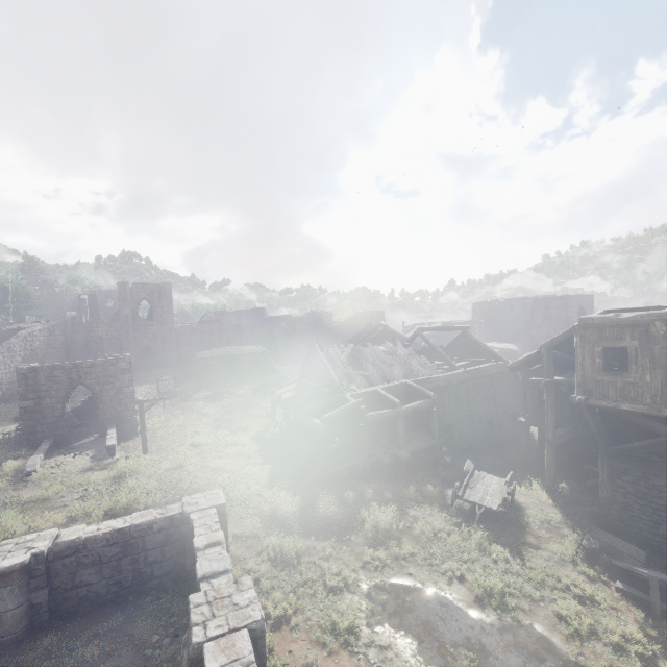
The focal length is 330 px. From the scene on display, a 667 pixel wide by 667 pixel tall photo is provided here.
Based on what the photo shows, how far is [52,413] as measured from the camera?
21.0m

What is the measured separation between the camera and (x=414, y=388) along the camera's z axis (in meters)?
20.7

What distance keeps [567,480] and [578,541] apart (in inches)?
285

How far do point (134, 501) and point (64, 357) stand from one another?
31.7 meters

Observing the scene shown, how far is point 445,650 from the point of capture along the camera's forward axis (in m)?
8.53

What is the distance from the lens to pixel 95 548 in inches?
380

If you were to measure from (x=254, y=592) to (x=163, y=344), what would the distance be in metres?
41.4

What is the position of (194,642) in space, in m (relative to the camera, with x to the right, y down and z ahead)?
(-2.50, 5.56, 6.00)

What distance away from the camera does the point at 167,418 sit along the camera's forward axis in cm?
2808

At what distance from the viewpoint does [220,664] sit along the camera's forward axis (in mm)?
5621

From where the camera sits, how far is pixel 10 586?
8.46 m

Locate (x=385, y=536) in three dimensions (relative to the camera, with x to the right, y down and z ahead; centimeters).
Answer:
(200, 787, 1295)

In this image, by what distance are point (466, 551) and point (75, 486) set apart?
16.9 m

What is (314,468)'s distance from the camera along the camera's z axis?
17.9 meters

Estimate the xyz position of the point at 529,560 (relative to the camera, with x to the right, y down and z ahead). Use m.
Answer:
(7.02, 8.10, 11.92)

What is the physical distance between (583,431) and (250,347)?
34125 millimetres

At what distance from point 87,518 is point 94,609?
5001mm

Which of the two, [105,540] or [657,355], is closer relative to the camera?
[105,540]

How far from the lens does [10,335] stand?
38.1 metres

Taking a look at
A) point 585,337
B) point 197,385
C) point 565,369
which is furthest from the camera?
point 197,385

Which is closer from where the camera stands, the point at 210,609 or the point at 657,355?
the point at 210,609

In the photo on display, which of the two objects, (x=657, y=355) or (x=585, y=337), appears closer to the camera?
(x=657, y=355)

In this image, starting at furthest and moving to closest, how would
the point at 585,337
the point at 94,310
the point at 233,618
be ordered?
the point at 94,310, the point at 585,337, the point at 233,618
